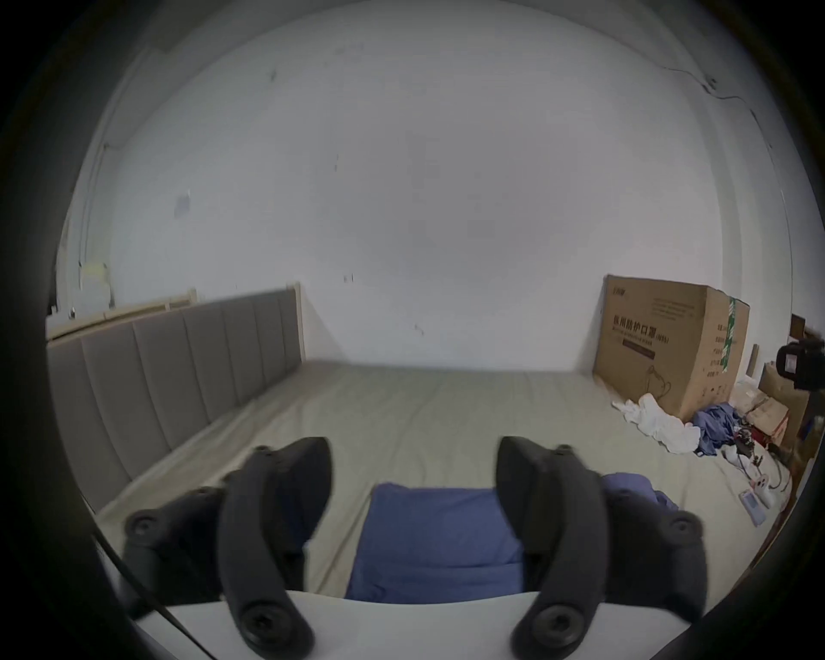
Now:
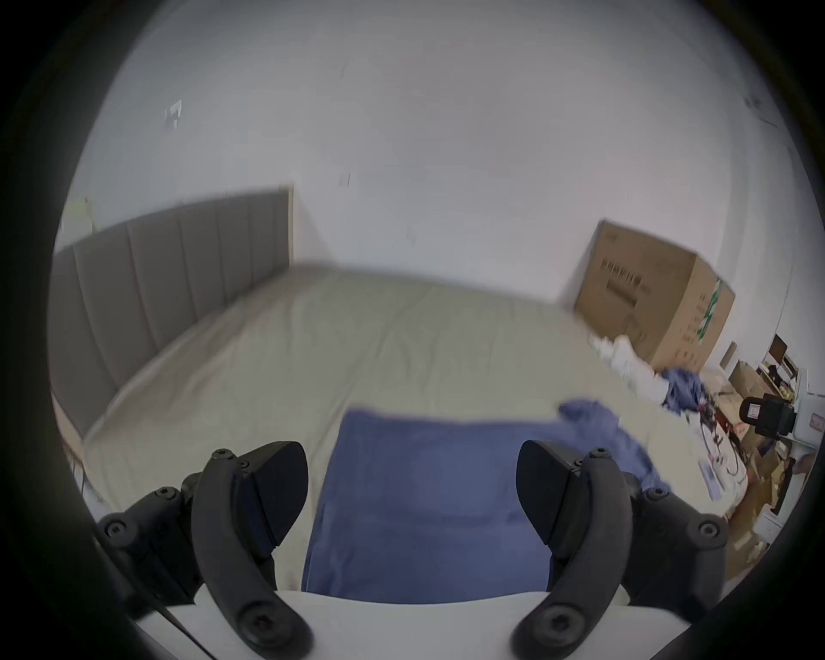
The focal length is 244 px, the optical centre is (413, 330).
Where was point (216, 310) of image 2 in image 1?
[228, 411]
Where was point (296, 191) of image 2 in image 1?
[302, 291]
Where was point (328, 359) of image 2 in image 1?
[340, 474]
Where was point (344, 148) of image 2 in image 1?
[346, 244]
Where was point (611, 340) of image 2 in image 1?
[635, 402]
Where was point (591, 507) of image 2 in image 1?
on the gripper
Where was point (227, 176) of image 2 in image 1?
[237, 270]
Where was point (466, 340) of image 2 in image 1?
[483, 439]
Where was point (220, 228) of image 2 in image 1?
[228, 332]
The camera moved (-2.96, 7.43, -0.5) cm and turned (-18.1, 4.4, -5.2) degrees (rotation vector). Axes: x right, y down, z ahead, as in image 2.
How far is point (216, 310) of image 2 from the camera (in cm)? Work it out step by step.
In image 1: (228, 411)
Lens distortion: too large to triangulate
Depth ≈ 61.5 cm
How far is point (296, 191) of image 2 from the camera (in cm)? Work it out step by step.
In image 1: (302, 291)
Lens distortion: too large to triangulate
Depth ≈ 94.8 cm
